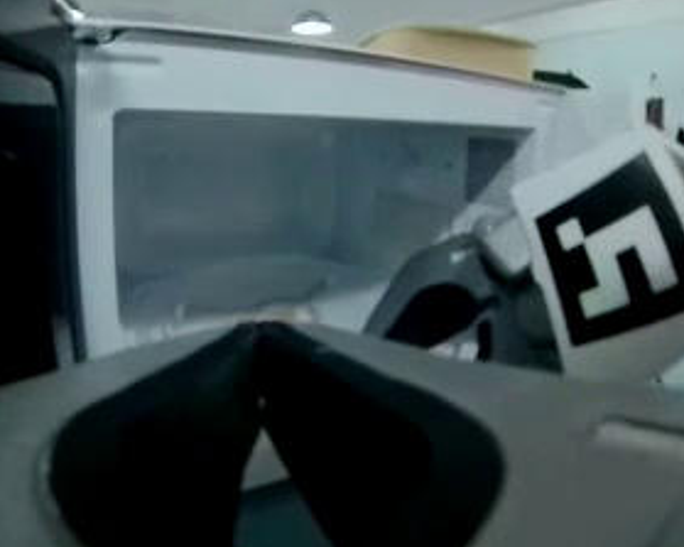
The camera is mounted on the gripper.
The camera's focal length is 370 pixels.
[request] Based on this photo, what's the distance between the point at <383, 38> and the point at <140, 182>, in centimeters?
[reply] Just about 29.2 centimeters.
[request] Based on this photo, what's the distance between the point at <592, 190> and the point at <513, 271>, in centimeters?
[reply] Just about 4.6 centimeters.
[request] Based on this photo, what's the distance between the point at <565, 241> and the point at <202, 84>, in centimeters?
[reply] Just about 14.9 centimeters.
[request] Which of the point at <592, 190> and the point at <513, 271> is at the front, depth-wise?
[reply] The point at <592, 190>, by the look of it.
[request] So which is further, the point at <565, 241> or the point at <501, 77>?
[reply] I'd go with the point at <501, 77>.
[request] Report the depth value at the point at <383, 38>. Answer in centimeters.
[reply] The point at <383, 38> sits about 28.1 centimeters away.
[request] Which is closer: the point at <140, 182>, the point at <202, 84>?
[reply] The point at <202, 84> is closest.
